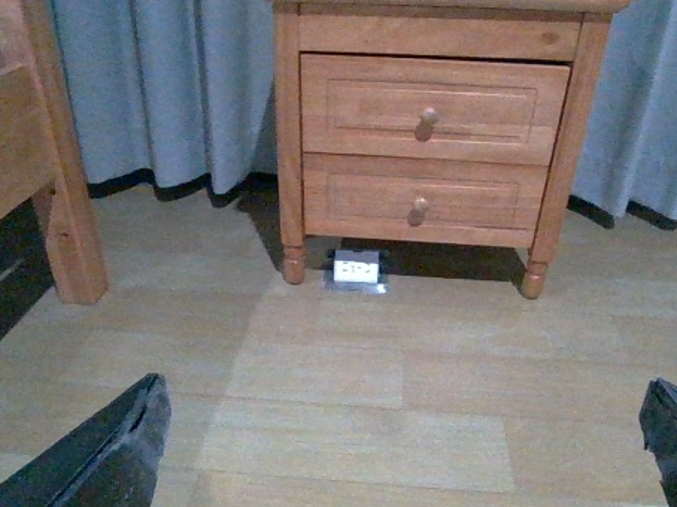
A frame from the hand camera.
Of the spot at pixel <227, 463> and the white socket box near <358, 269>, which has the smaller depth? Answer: The spot at pixel <227, 463>
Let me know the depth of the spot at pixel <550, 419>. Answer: 30.8 inches
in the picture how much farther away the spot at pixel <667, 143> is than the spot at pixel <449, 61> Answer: 11.8 inches
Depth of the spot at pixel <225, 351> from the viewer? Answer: 35.5 inches
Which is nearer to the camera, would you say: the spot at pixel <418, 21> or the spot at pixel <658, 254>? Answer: The spot at pixel <418, 21>
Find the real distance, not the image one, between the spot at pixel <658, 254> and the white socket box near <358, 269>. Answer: 24.0 inches
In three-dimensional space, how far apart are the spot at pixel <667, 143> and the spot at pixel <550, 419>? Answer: 24.9 inches
